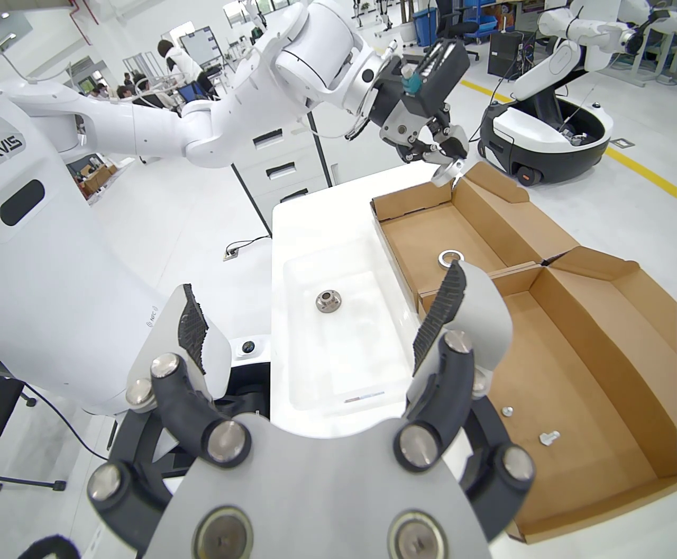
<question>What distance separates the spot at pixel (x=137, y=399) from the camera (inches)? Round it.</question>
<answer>3 inches.</answer>
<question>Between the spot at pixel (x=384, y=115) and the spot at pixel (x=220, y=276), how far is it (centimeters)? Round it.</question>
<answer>171 centimeters.</answer>
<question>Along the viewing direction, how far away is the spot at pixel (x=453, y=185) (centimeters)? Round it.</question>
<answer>65 centimeters.</answer>
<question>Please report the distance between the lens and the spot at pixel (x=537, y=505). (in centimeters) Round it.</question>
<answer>27 centimeters.</answer>
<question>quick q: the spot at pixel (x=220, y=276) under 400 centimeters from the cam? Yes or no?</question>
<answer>Yes.</answer>
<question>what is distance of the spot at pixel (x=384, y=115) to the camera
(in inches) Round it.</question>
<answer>13 inches.</answer>
